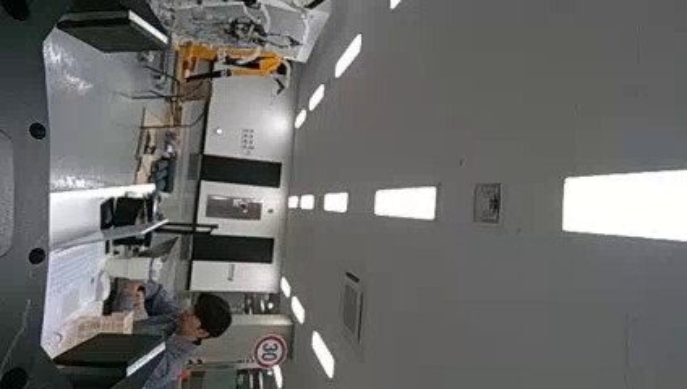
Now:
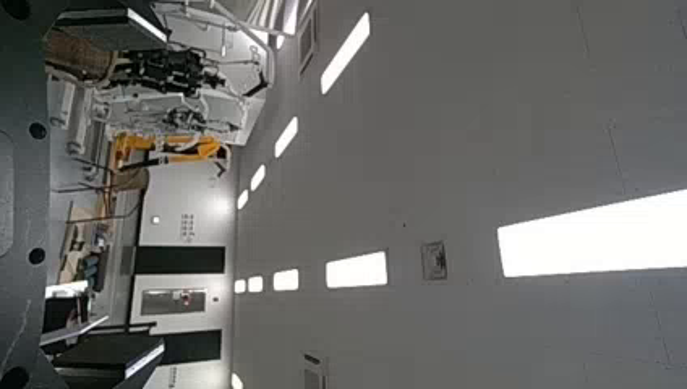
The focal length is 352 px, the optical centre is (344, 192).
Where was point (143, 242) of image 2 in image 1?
[207, 151]
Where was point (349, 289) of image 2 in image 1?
[395, 219]
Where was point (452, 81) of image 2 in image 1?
[546, 0]
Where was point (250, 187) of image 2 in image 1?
[308, 106]
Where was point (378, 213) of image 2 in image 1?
[435, 146]
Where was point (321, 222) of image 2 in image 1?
[375, 150]
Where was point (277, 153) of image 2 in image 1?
[337, 73]
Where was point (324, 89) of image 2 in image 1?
[393, 4]
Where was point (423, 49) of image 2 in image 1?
out of view
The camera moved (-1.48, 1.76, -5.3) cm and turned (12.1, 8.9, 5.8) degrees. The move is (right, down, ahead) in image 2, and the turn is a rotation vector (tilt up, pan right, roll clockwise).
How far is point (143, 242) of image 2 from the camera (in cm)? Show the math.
Same point in image 1: (207, 151)
Lens distortion: small
Without the rotation = (207, 151) rotated by (-12.1, -8.9, -5.8) degrees = (139, 244)
Shift in x = 139 - 143 = -4 px, too small to triangulate
Depth ≈ 725.0 cm
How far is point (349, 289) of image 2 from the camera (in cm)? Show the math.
Same point in image 1: (395, 219)
Lens distortion: small
Without the rotation = (395, 219) rotated by (-12.1, -8.9, -5.8) degrees = (347, 293)
Shift in y = 293 - 289 = 4 px, too small to triangulate
Depth ≈ 345.6 cm
